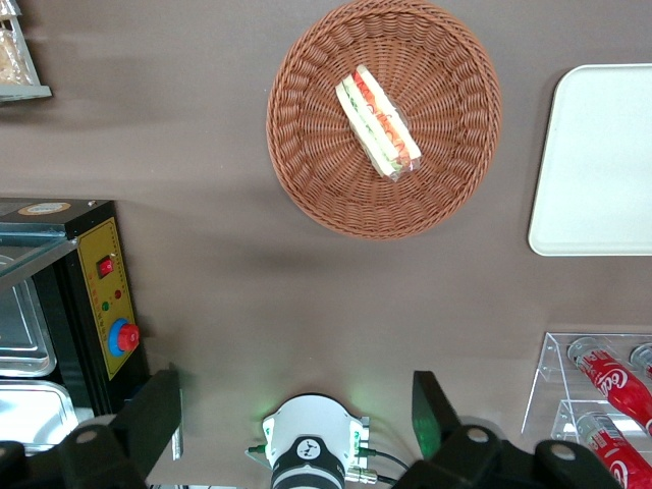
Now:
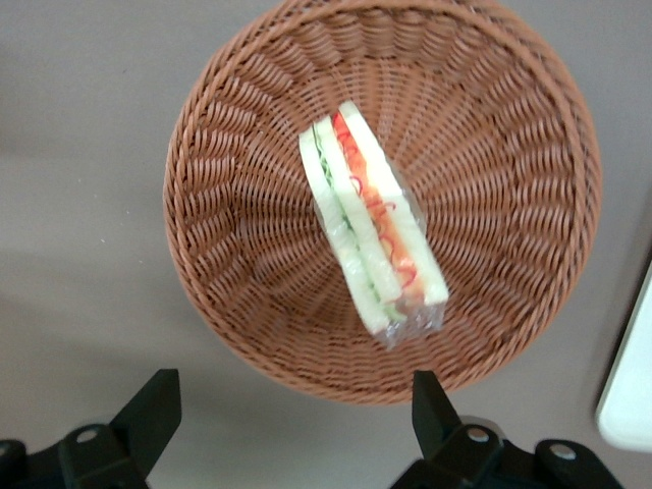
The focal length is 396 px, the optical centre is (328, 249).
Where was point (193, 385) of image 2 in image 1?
[281, 252]
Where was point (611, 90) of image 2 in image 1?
[509, 38]
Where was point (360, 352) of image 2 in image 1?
[381, 213]
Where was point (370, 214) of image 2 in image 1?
[379, 121]
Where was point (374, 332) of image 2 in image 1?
[388, 175]
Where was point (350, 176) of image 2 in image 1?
[367, 104]
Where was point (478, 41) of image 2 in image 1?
[426, 24]
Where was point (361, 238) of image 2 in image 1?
[376, 134]
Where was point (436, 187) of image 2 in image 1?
[414, 108]
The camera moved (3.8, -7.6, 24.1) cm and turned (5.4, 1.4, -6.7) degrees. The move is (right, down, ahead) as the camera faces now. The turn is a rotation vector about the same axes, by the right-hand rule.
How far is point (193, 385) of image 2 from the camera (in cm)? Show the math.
Match in image 1: (281, 252)
Lens distortion: small
Corrected for the turn = (281, 252) rotated by (-5.4, -1.4, 6.7) degrees = (269, 283)
Parallax in y = 283 - 385 = -102 px
Pixels from centre = 283 - 249 = 34 px
Depth = (focal length * move down - pixels from centre * move ahead) / parallax = (396 * (-7.6) - 34 * 24.1) / (-102) = (-3009.6 - 819.4) / (-102) = -3829 / (-102) = 37.5 cm
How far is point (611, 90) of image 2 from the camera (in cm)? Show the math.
Match in image 1: (509, 38)
Lens distortion: small
Corrected for the turn = (509, 38) rotated by (-5.4, -1.4, 6.7) degrees = (510, 106)
Parallax in x = 510 - 611 = -101 px
Pixels from centre = 510 - 328 = 182 px
Depth = (focal length * move right - pixels from centre * move ahead) / parallax = (396 * 3.8 - 182 * 24.1) / (-101) = (1504.8 - 4386.2) / (-101) = -2881.4 / (-101) = 28.5 cm
